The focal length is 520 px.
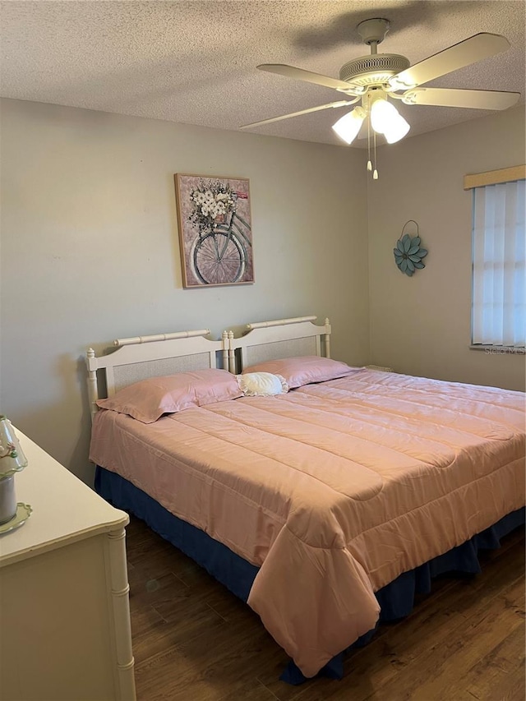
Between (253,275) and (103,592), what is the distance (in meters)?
2.94

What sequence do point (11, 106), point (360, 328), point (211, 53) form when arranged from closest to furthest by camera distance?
point (211, 53)
point (11, 106)
point (360, 328)

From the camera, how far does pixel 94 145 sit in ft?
10.7

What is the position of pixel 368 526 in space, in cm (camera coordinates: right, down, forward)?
(39, 65, 193)

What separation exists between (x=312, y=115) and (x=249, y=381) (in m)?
1.84

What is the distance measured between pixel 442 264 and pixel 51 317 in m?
2.96

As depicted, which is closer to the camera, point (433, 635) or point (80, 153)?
point (433, 635)

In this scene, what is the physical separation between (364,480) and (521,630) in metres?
0.91

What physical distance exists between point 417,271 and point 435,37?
223cm

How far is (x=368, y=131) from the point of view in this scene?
285 centimetres

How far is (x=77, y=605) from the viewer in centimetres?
135

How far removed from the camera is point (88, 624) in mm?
1368

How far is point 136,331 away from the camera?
3.52 m

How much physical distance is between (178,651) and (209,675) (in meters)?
0.19

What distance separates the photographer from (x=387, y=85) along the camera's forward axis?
7.18ft

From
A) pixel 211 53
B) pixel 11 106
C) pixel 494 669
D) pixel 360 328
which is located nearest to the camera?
pixel 494 669

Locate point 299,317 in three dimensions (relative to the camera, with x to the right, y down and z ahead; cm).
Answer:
(30, -27, 434)

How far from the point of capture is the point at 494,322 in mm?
3936

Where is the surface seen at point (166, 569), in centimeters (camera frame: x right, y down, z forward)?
(-49, 111, 266)

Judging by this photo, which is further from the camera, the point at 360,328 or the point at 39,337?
the point at 360,328

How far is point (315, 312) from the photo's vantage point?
4.51 meters

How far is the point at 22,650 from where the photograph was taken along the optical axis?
4.17 ft

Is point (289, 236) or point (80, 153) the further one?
point (289, 236)
